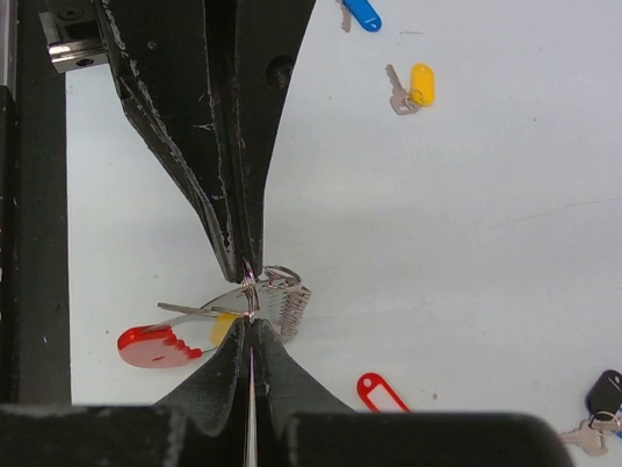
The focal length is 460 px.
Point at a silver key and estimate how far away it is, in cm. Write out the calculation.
Pixel: (584, 437)
Endpoints: (574, 430), (599, 455)
Size in the image = √((599 - 574)² + (455 - 430)²) = 35 px
Actual size ≈ 2.6 cm
Depth = focal length · actual size / size in the image = 460 · 2.6 / 35 = 34.2 cm
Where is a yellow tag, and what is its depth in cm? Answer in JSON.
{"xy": [421, 76], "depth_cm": 41.0}
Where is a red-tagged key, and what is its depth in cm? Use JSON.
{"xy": [375, 393], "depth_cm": 31.5}
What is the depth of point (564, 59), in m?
0.458
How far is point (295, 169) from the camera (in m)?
0.361
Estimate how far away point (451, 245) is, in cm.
36.6
